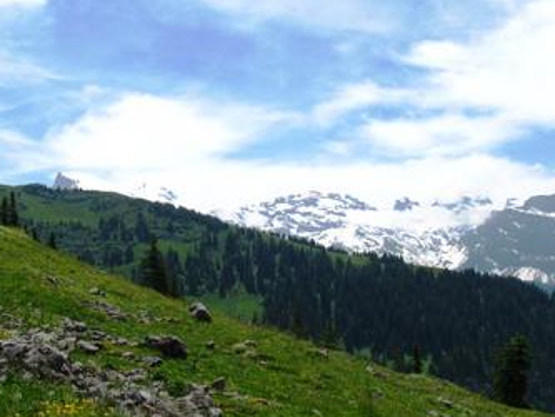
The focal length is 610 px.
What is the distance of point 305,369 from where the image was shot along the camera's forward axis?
29.5 meters

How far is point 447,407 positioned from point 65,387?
2113cm

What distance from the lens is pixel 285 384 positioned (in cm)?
2572

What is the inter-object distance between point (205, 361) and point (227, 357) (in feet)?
5.84

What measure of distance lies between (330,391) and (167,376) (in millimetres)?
8185

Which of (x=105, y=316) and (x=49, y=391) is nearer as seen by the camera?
(x=49, y=391)

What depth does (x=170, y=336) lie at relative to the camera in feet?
88.6

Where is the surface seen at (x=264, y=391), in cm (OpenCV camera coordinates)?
(-50, 715, 2371)

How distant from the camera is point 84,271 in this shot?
43.7m

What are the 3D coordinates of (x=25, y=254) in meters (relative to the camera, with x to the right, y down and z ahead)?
(-16.87, 3.12, 41.29)

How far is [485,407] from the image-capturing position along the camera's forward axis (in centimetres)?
3533

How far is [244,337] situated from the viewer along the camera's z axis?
33.1 m

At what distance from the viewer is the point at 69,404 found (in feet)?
46.2

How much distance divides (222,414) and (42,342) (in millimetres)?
6427

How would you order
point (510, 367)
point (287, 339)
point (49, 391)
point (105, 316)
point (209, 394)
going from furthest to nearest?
point (510, 367)
point (287, 339)
point (105, 316)
point (209, 394)
point (49, 391)

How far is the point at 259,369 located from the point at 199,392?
6.78 m

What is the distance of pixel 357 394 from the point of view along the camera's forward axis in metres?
27.3

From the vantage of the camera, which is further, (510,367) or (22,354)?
(510,367)

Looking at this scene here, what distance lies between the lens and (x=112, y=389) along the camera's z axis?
668 inches

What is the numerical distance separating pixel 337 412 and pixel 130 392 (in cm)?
954

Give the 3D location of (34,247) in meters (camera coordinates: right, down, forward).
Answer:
(-18.75, 3.08, 47.47)

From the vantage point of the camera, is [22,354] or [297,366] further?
[297,366]

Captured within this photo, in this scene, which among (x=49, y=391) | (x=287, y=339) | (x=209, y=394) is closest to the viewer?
(x=49, y=391)
